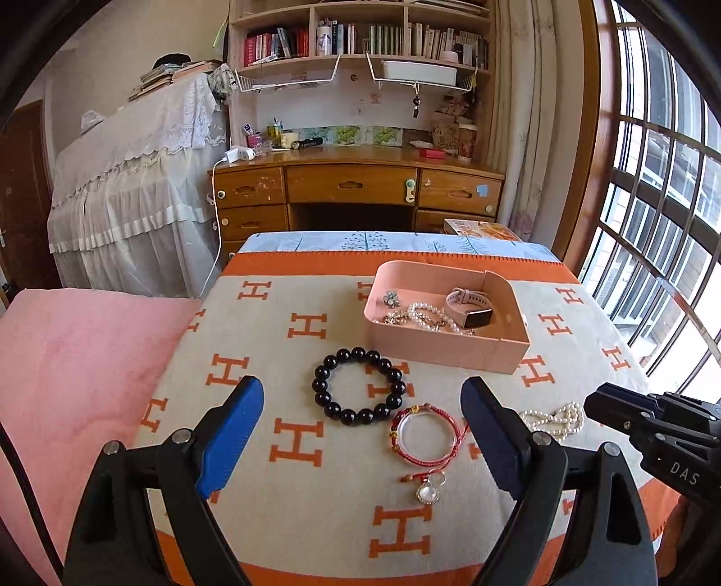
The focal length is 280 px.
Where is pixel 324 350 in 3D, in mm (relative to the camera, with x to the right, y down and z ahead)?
(-38, 49, 304)

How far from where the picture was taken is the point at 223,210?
102.4 cm

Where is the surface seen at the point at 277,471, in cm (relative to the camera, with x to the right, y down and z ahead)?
(-6.8, 13.9, 19.5)

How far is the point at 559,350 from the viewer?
0.294 m

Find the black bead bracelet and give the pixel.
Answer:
(359, 386)

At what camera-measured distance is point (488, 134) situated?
94.5cm

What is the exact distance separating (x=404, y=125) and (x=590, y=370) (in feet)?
4.669

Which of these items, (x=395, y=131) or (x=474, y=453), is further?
(x=395, y=131)

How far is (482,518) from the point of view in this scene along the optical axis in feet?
0.514

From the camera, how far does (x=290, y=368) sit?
0.284 meters

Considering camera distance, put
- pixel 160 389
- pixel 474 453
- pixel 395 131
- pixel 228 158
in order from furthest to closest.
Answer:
1. pixel 395 131
2. pixel 228 158
3. pixel 160 389
4. pixel 474 453

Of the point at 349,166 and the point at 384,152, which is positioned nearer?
the point at 349,166

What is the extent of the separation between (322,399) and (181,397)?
0.158 m

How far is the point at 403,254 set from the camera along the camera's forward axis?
1.537ft

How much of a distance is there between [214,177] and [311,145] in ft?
1.795

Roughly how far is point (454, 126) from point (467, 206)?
0.488m

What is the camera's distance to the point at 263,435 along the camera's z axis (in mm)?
222

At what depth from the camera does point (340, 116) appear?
122.0 cm

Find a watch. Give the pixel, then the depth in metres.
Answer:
(471, 311), 0.313 metres

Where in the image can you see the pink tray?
[512, 356]
